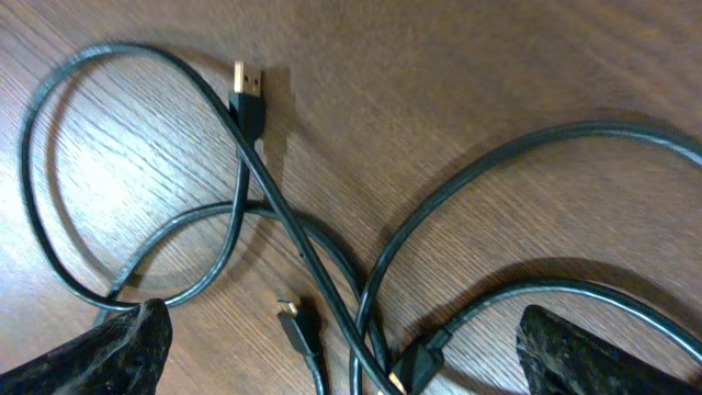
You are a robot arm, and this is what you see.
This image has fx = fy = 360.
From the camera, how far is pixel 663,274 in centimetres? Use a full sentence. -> Along the camera's viewing axis, pixel 663,274 is 13 cm out.
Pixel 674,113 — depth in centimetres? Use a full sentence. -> The camera sees pixel 674,113 at a depth of 12 cm.
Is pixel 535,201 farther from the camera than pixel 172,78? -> no
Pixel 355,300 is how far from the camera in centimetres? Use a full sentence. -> The distance from the camera to pixel 355,300 is 16 cm.
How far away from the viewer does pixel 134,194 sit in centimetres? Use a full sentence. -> Pixel 134,194 lies at roughly 19 cm from the camera.
